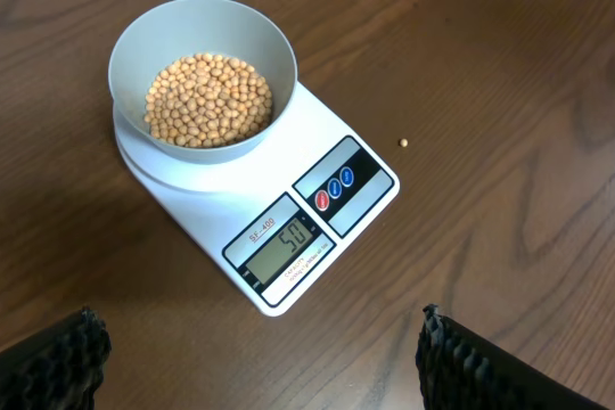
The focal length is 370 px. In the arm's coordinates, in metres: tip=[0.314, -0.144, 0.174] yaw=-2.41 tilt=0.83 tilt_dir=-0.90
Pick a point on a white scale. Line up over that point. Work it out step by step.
White scale: pixel (275, 208)
Spot straight below the gripper: (247, 343)
Error right in the picture: about 0.018 m
Error up in the picture: about 0.094 m
Picture right, in the arm's axes = (cos(yaw), sin(yaw)) = (cos(-2.41), sin(-2.41)) = (-0.744, -0.668)
Picture up, in the arm's axes = (-sin(yaw), cos(yaw)) = (0.668, -0.744)
Move = error right * picture right + error up * picture up = 0.018 * (-0.744, -0.668) + 0.094 * (0.668, -0.744) = (0.049, -0.082) m
New position = tip + move = (0.314, -0.144) + (0.049, -0.082) = (0.363, -0.226) m
Distance to move = sqrt(0.049^2 + (-0.082)^2) = 0.096 m
Lined up before the move (within 0.02 m)? 0.096 >= 0.02, so no
